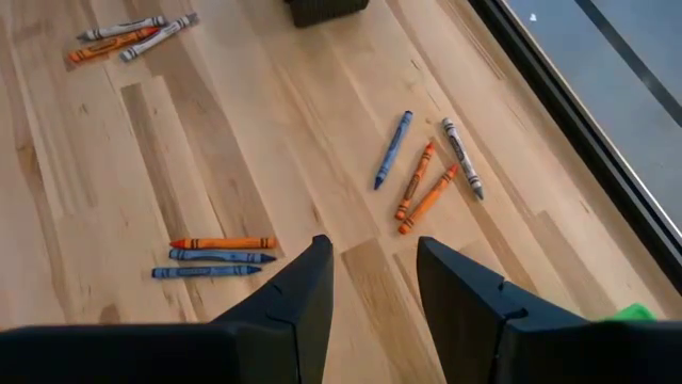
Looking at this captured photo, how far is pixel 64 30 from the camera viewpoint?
0.370 m

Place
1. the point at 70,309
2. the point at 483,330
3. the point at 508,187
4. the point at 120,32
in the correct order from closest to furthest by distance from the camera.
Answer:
1. the point at 483,330
2. the point at 70,309
3. the point at 508,187
4. the point at 120,32

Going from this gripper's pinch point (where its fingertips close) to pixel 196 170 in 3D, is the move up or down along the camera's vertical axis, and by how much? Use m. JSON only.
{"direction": "up", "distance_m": 0.040}

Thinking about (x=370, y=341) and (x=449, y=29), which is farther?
(x=449, y=29)

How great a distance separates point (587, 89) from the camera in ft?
4.797

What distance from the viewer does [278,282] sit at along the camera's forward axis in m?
0.074

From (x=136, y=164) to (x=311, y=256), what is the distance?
1.019ft

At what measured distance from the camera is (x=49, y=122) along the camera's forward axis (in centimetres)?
33.6

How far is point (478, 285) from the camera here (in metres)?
0.073

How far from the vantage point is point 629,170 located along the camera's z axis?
0.347m

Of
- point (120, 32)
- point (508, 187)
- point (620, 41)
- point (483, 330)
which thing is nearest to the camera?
point (483, 330)

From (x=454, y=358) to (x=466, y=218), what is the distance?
0.891ft

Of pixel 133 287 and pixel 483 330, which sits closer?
pixel 483 330

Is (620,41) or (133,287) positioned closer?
(133,287)

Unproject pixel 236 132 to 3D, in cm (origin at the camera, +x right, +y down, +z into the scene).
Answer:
(-11.2, -6.0, 34.6)

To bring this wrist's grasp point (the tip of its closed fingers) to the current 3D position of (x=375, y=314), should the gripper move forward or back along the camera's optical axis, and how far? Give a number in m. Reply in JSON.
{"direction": "forward", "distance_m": 0.193}

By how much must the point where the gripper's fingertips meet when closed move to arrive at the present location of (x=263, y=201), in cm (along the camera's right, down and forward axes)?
(-8.9, -1.0, 21.8)

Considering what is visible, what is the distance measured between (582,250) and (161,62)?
0.469 meters

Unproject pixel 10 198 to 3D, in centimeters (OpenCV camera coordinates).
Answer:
(-30.6, 0.6, 31.1)

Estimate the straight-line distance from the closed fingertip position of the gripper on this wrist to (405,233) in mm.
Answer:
218

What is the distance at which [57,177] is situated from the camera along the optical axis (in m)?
0.320

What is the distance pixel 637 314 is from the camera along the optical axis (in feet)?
0.856

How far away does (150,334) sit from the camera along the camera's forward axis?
34mm

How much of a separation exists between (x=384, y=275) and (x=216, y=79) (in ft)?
0.867

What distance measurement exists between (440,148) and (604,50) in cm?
169.6

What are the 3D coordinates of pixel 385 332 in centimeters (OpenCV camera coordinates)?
(3.3, 12.1, 29.8)

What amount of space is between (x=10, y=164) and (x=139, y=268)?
0.163 m
